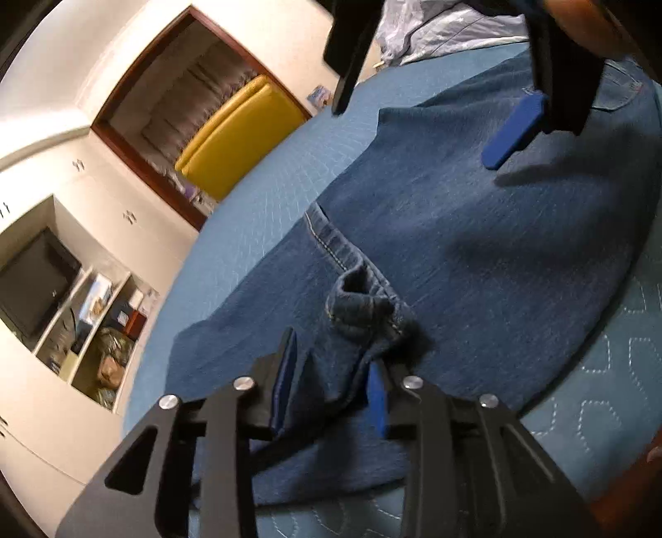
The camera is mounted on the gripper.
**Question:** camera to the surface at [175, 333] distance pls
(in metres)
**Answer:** 0.418 m

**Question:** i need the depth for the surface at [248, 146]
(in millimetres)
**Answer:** 1399 mm

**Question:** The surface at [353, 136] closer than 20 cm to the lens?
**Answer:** no

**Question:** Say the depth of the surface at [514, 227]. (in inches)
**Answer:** 4.3 in

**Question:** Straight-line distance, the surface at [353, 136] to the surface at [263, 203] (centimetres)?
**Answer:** 24.8 cm

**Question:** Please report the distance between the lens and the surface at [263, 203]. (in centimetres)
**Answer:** 54.9 cm

